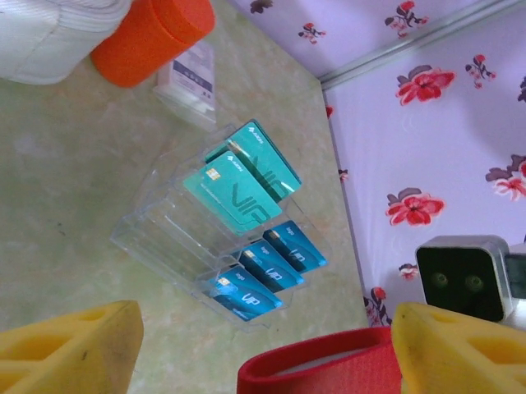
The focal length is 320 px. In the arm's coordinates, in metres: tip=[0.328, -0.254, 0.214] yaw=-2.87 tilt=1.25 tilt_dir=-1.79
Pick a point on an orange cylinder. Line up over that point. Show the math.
Orange cylinder: at (158, 29)
Where the gripper would land: (6, 327)
Gap right in the picture ~ 0.001 m
Gap up in the picture ~ 0.213 m
Picture right, in the arm's axes = (cos(yaw), sin(yaw)) = (cos(-2.87), sin(-2.87)) = (-0.963, -0.268)
Picture up, in the arm's axes = (-sin(yaw), cos(yaw)) = (0.268, -0.963)
Move = gap right * picture right + gap up * picture up = 0.001 * (-0.963, -0.268) + 0.213 * (0.268, -0.963) = (0.056, -0.205) m
New position = tip + move = (0.328, -0.254) + (0.056, -0.205) = (0.384, -0.459) m
Distance to move = sqrt(0.056**2 + (-0.205)**2) = 0.213 m
Lined up before the move (within 0.02 m)? 0.213 >= 0.02, so no
